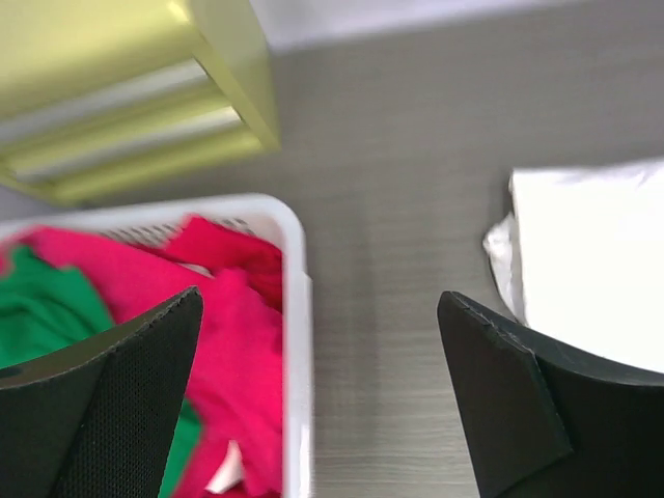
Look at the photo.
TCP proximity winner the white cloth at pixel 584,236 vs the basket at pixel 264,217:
The basket.
